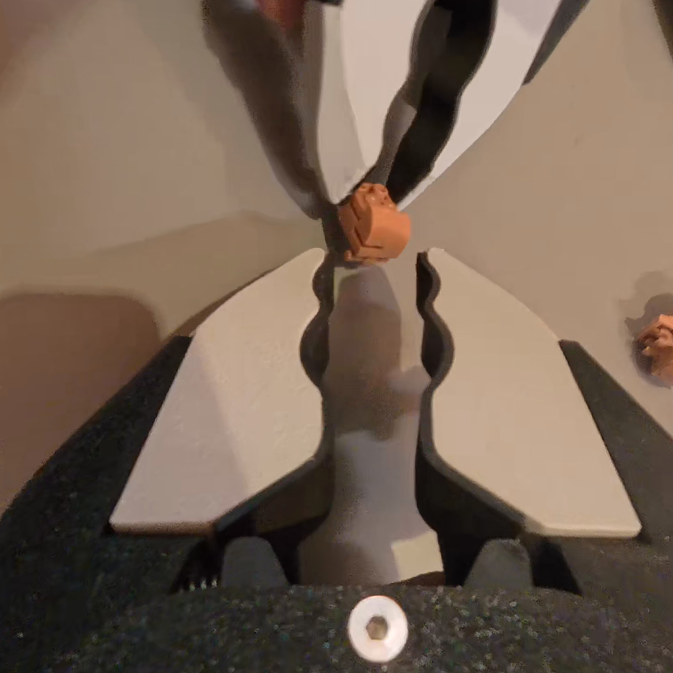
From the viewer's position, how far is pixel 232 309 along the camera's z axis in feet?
0.34

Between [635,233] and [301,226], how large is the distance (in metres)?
0.15

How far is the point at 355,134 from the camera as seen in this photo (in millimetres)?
128

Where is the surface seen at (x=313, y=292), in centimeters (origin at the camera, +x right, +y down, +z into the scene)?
(-0.4, -1.1, 10.7)

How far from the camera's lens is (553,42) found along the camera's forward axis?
134 mm

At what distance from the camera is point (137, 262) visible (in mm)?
151

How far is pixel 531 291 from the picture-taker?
18.4 cm

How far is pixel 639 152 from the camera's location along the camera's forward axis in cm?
21.3

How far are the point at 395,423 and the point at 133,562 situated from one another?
0.350 feet

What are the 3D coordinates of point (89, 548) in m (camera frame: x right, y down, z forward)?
(-0.029, 0.025, 0.065)

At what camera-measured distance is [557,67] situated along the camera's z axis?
0.691ft

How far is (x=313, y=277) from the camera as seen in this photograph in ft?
0.37

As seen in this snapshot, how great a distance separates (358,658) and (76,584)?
0.111 feet

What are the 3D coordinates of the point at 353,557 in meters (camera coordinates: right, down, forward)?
(0.006, 0.063, 0.151)

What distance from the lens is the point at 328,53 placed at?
0.11 meters

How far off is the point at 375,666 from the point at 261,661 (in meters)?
0.01
